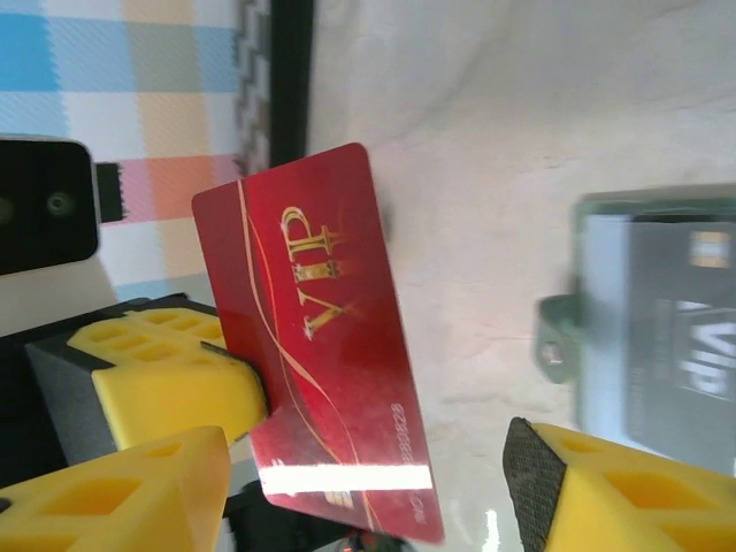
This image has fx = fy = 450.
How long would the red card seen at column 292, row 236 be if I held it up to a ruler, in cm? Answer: 8.4
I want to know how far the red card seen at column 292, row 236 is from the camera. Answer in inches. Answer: 3.8
